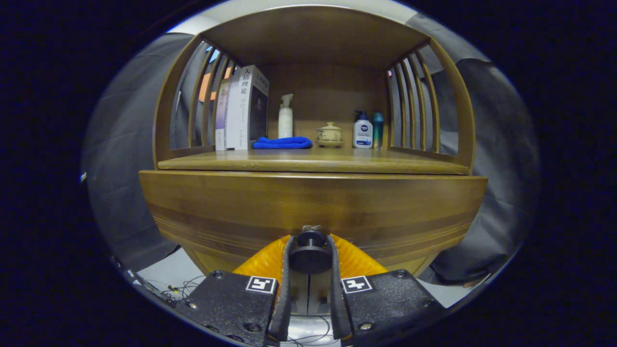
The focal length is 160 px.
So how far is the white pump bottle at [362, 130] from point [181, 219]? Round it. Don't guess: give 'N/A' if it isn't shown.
52 cm
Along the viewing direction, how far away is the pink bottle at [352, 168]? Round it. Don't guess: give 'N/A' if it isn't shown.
N/A
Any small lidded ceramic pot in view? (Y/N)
Y
